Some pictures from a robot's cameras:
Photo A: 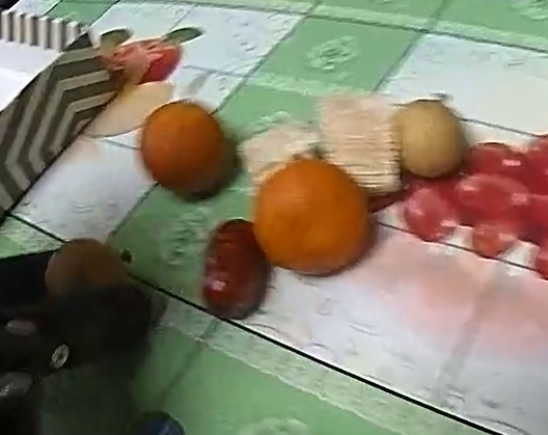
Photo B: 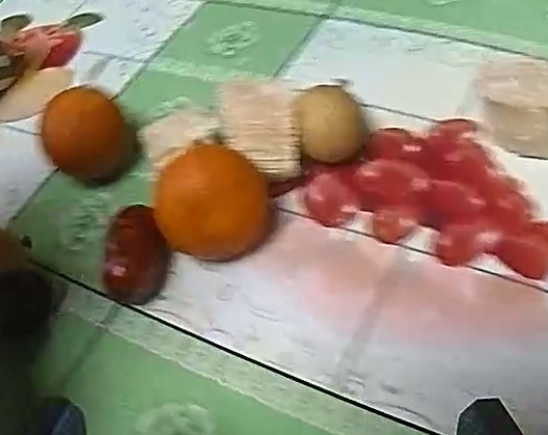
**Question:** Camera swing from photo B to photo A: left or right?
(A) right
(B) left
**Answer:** B

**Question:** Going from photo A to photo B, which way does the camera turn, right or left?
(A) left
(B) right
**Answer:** B

